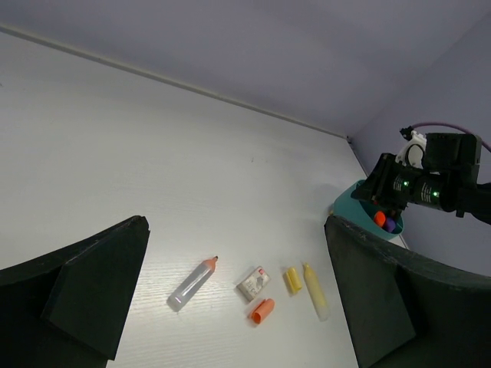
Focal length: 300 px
how far left or right do the fingers have to go to be in line with the white eraser
Probably 0.023 m right.
How far to go forward till I'm level with the white eraser?
0.110 m.
